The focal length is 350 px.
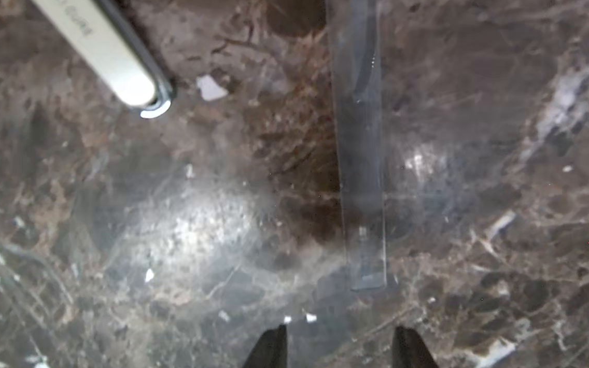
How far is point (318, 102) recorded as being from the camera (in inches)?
3.70

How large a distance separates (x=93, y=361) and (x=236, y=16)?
123 millimetres

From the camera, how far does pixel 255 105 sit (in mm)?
95

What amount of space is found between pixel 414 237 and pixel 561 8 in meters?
0.073

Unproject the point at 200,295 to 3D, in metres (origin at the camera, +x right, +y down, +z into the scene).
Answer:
(-0.030, 0.033, 0.124)

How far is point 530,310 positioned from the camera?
12.3 centimetres

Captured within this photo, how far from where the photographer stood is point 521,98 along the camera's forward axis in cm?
9.0

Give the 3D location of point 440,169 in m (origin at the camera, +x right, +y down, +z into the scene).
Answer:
(0.044, -0.004, 0.101)

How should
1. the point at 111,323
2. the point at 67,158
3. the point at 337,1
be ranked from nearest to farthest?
the point at 337,1, the point at 67,158, the point at 111,323

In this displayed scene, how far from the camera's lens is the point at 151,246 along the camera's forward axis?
117 millimetres

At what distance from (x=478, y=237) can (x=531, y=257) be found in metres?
0.022

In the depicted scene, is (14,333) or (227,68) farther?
(14,333)

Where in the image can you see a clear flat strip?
[356,132]

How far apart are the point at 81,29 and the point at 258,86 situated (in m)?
0.040

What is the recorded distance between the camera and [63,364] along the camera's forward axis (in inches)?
5.50

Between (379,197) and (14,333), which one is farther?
(14,333)

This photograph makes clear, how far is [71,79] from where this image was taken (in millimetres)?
95

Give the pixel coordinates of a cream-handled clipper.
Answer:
[75,2]

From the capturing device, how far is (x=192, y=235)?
114 mm
